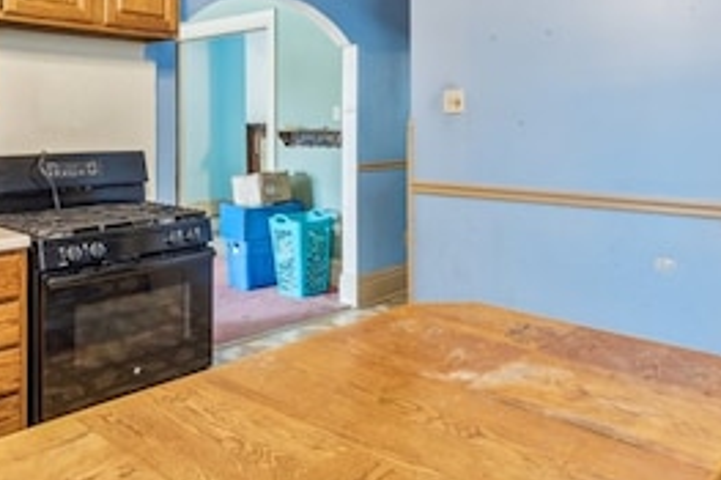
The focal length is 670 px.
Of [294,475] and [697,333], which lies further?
[697,333]

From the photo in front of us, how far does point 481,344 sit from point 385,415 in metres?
0.42

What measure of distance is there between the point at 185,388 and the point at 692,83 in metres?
2.13

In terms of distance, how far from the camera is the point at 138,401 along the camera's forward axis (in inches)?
51.6

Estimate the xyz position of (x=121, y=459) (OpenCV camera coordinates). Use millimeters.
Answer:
(-371, 333, 1100)

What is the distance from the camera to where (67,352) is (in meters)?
2.61

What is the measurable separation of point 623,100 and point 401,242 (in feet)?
8.85

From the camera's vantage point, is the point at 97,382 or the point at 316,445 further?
the point at 97,382

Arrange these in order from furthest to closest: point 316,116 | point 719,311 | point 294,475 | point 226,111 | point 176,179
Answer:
point 226,111 > point 316,116 > point 176,179 > point 719,311 > point 294,475

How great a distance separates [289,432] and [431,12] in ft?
8.39

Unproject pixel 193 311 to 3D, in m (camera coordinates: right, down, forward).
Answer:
(-0.74, 0.29, 3.04)

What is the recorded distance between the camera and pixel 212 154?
6924 millimetres

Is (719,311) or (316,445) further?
(719,311)

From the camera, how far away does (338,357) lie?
5.00ft

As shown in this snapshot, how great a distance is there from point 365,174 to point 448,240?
61.5 inches

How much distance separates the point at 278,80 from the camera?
581cm

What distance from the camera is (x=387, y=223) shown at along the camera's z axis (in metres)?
4.99

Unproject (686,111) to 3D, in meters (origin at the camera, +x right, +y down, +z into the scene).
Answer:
(1.25, -0.51, 2.50)

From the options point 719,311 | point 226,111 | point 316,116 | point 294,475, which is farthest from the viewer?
point 226,111

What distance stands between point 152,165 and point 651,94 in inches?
94.4

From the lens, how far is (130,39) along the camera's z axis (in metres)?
3.22

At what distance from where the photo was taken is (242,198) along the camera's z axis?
17.9 ft

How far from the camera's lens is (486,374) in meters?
1.42
